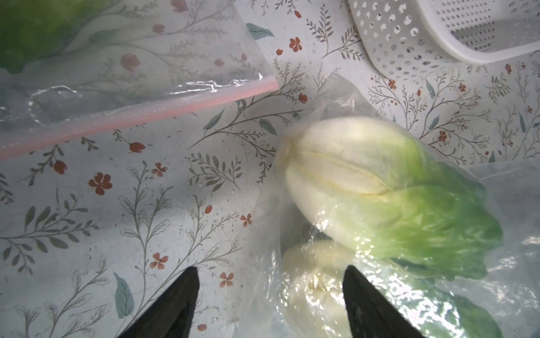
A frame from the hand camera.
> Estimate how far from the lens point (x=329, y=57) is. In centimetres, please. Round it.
It's about 23 centimetres away.
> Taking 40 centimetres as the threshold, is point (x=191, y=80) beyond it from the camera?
No
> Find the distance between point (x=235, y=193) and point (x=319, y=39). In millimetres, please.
Just about 199 millimetres.
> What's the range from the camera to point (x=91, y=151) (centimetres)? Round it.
Around 16 centimetres.
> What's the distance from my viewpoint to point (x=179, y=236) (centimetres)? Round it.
Depth: 17 centimetres.
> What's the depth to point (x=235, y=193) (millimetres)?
I'd estimate 189 millimetres.
